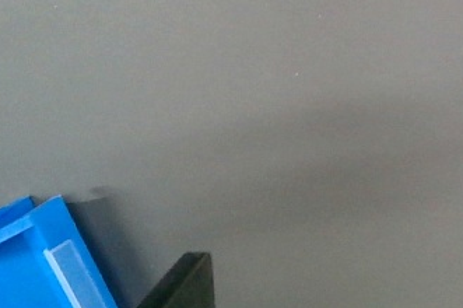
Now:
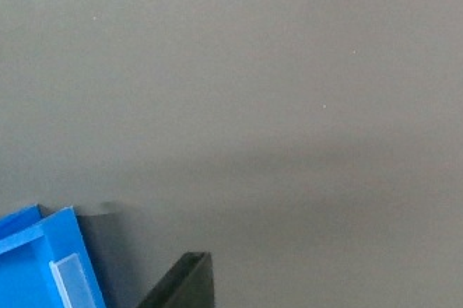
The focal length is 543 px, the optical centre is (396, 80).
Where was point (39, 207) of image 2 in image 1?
[32, 198]
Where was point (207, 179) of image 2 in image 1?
[190, 157]
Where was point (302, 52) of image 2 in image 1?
[268, 21]
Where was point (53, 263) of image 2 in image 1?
[48, 251]
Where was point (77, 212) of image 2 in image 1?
[67, 199]
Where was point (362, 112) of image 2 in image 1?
[335, 76]
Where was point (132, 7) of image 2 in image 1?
out of view
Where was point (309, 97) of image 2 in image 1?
[280, 66]
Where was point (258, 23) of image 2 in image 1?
out of view
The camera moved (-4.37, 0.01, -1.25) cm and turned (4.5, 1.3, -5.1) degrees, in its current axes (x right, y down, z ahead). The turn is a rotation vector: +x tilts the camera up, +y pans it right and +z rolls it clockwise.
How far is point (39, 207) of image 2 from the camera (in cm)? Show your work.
Match in image 1: (32, 198)
Lens distortion: too large to triangulate
Depth by eye ≈ 64.2 cm
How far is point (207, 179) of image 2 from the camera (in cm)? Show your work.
Match in image 1: (190, 157)
Lens distortion: small
Corrected for the turn = (190, 157) rotated by (-4.5, -1.3, 5.1) degrees = (165, 182)
Parallax in x = 165 - 207 = -42 px
Pixels from centre = 165 - 396 = -231 px
Depth = (focal length · move right - pixels from centre · move ahead) / parallax = (543 · (-4.37) - (-231) · (-1.25)) / (-42) = (-2372.91 - 288.75) / (-42) = -2661.66 / (-42) = 63.4 cm
